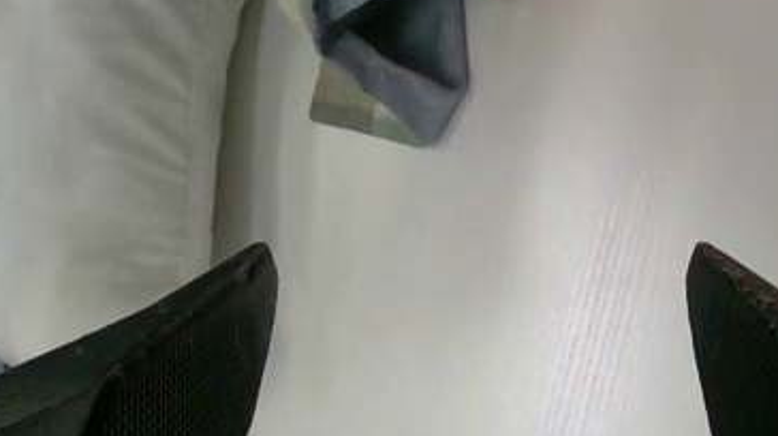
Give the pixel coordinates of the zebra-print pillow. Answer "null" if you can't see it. null
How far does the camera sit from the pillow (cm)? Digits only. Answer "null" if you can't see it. 47.4
